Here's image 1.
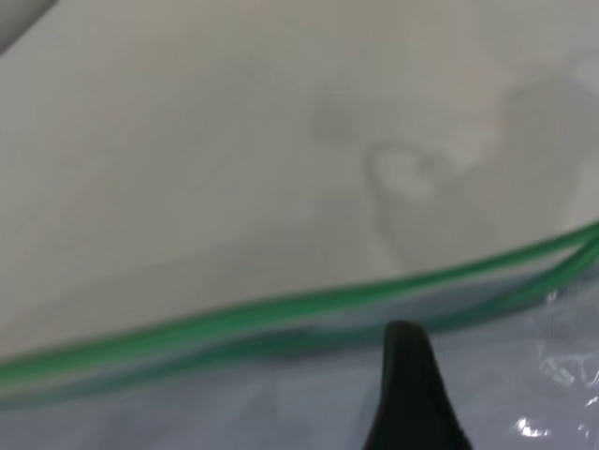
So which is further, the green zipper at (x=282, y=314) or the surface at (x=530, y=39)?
The surface at (x=530, y=39)
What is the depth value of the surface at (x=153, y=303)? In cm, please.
29.8 cm
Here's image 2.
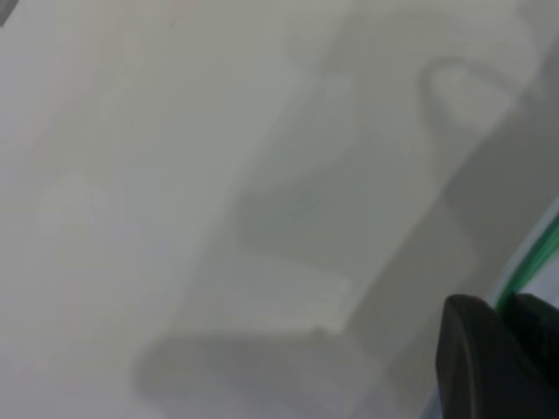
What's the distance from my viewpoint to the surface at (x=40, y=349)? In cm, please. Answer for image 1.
28.7 cm
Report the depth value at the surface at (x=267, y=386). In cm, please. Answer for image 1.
29.7 cm
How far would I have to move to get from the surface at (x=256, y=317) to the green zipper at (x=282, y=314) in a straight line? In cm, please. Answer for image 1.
1.4 cm
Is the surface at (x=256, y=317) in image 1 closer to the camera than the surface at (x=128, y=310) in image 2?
No
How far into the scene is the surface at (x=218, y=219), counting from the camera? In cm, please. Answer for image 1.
31.9 cm
